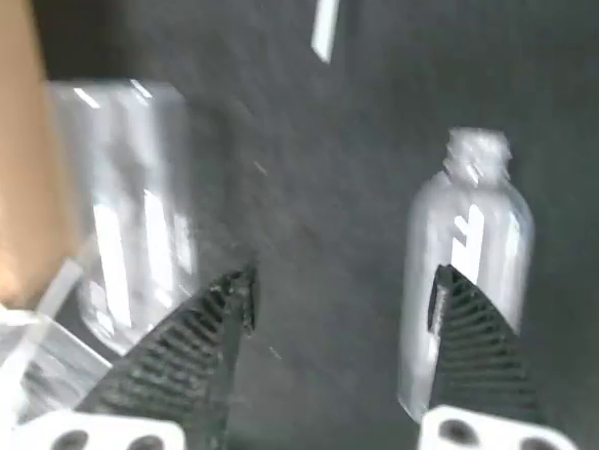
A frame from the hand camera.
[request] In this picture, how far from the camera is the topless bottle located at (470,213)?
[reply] Somewhere near 189 mm.
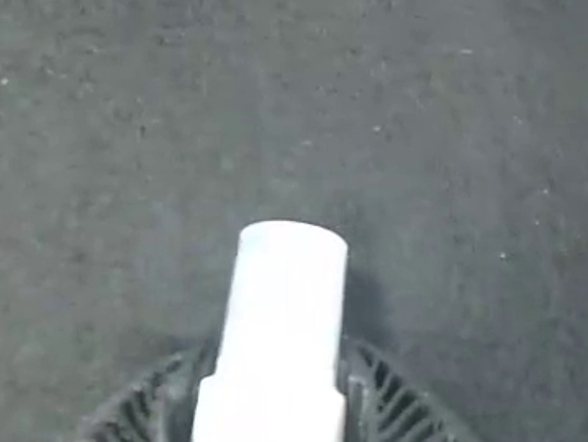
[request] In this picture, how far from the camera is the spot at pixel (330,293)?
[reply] Somewhere near 114 mm.
